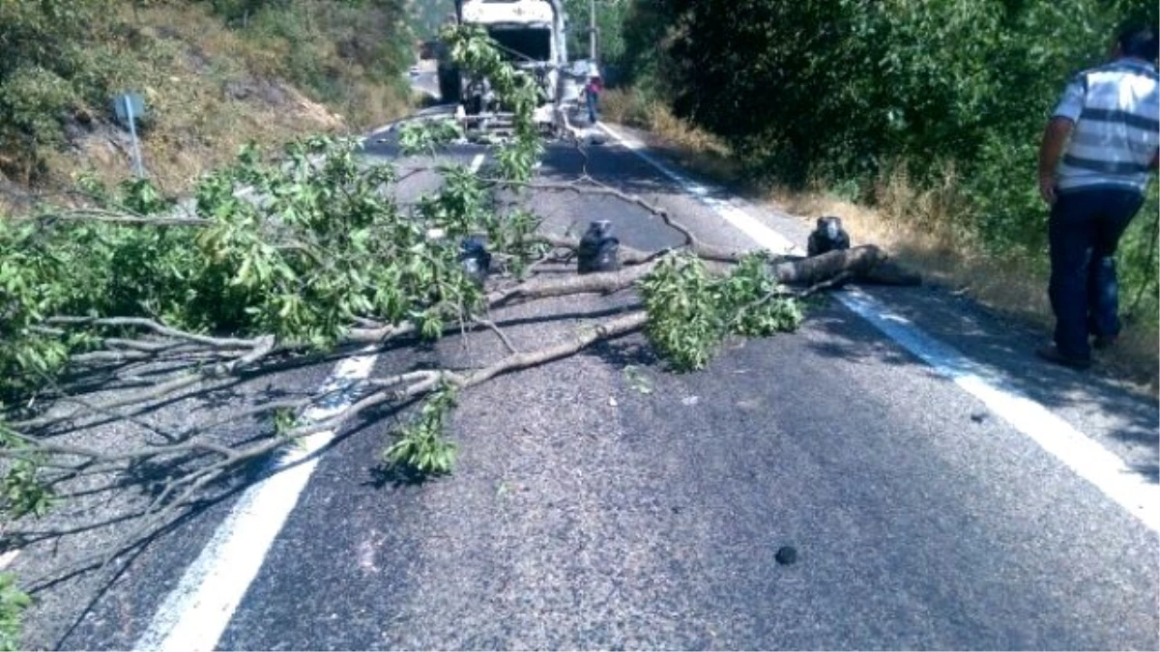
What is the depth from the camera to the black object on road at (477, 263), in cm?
782.8
